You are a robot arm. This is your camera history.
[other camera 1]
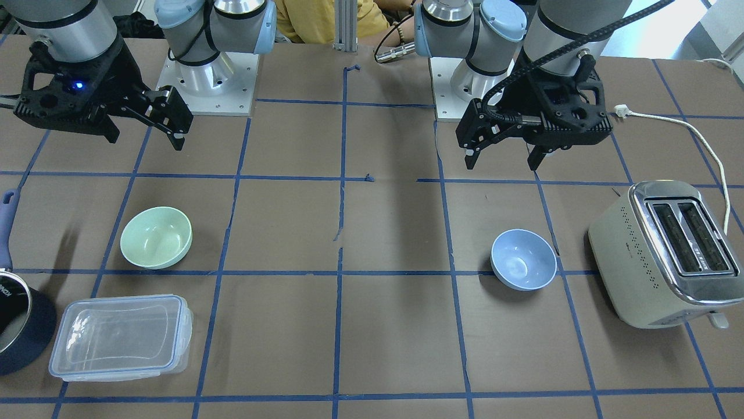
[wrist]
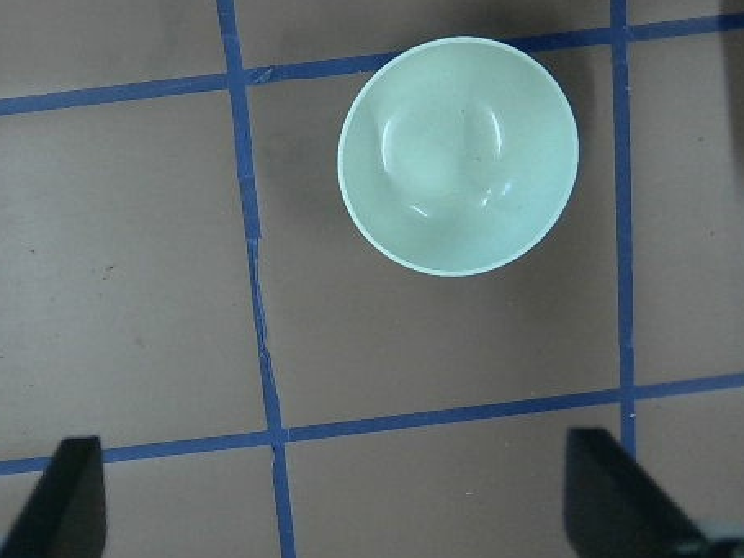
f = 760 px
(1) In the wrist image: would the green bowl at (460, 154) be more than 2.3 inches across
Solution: yes
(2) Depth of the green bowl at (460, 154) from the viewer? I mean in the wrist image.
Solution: 18.8 inches
